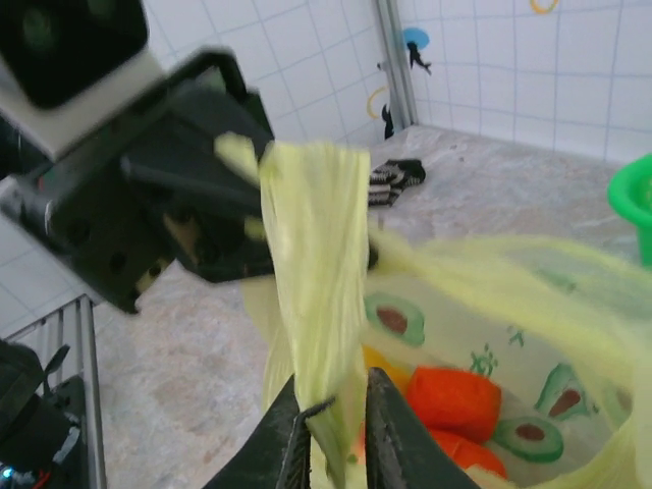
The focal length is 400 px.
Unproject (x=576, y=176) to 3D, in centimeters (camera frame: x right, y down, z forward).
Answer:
(33.8, -9.4, 54.2)

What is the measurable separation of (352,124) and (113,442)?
69.2 centimetres

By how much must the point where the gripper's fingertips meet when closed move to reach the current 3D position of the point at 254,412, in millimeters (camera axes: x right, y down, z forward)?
(-78, 133, 305)

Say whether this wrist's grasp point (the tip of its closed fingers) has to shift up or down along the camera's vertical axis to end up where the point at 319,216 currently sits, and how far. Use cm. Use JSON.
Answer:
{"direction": "up", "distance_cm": 4.2}

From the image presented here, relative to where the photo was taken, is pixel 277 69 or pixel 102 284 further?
pixel 277 69

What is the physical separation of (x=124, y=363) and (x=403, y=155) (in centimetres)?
57.2

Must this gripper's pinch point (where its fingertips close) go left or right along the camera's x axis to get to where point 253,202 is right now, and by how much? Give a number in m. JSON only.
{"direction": "left", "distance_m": 0.025}

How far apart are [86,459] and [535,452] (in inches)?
16.83

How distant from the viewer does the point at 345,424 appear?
8.5 centimetres

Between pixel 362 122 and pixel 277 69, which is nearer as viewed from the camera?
pixel 277 69

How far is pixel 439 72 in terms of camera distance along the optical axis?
76.5 centimetres

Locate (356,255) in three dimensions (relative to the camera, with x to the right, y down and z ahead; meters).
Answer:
(0.007, 0.003, 0.101)

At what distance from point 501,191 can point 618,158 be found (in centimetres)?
17.4

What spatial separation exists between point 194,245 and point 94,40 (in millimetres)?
70

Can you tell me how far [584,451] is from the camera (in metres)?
0.281

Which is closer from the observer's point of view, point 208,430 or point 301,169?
point 301,169

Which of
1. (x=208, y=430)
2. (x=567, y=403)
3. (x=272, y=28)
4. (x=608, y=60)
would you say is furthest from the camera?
(x=272, y=28)

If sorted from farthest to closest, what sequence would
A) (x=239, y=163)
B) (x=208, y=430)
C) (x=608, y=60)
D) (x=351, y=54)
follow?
(x=351, y=54)
(x=608, y=60)
(x=208, y=430)
(x=239, y=163)

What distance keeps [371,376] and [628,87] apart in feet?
2.005

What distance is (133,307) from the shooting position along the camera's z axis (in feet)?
0.511

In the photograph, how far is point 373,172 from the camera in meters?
0.716

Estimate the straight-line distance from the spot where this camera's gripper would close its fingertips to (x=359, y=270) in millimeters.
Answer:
29

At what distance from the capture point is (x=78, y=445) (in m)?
0.421

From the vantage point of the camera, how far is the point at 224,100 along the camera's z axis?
0.135 m

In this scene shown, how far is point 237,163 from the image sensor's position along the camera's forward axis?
0.403 ft

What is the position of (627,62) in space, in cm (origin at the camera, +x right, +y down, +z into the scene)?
(37.3, -22.9, 49.5)

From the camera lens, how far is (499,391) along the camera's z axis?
29.3 cm
